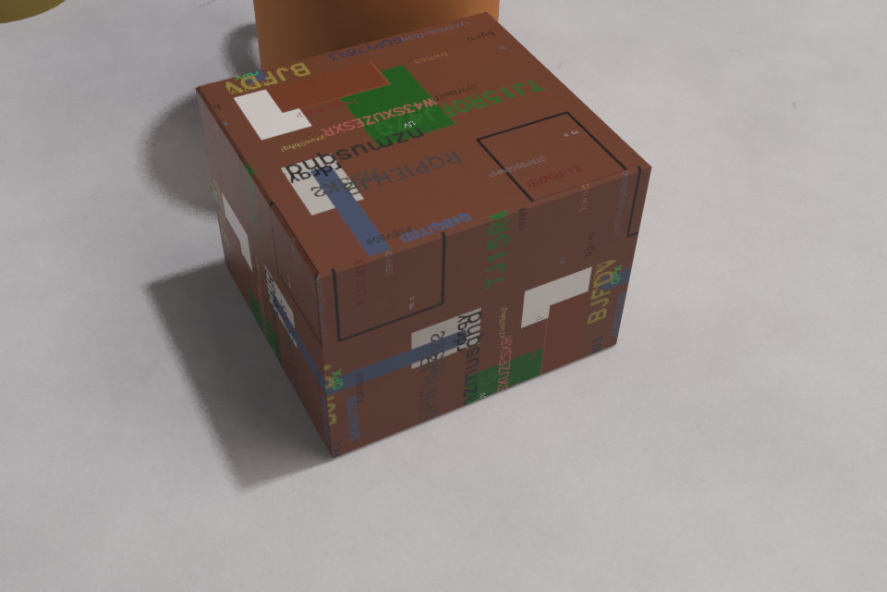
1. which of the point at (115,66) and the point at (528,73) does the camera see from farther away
the point at (115,66)
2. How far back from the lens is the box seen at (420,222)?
222 mm
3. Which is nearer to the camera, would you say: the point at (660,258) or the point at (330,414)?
the point at (330,414)
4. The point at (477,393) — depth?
263 mm
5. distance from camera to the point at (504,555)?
235 mm
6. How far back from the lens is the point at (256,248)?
252 mm
